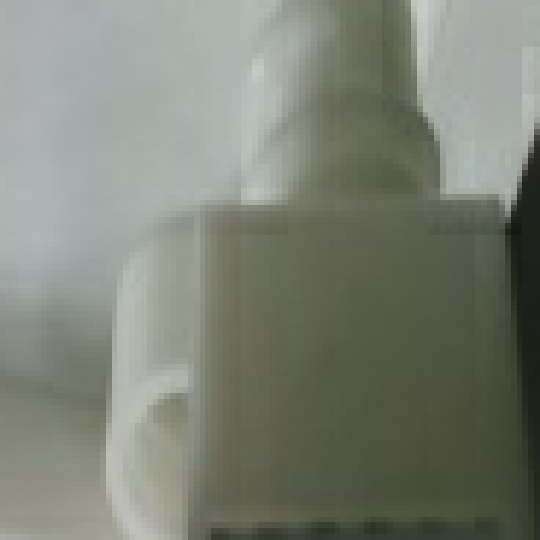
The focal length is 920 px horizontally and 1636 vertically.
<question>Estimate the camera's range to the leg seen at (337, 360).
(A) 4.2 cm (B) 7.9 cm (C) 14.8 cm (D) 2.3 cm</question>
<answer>B</answer>
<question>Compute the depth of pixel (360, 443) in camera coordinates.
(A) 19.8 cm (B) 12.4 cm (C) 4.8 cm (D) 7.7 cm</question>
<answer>D</answer>
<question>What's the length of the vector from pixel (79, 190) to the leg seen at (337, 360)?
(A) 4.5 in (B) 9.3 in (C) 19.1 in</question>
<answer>A</answer>
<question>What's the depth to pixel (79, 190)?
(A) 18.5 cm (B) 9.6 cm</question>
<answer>A</answer>
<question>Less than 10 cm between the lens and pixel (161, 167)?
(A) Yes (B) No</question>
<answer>B</answer>
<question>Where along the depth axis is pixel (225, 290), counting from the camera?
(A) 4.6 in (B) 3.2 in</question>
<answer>B</answer>
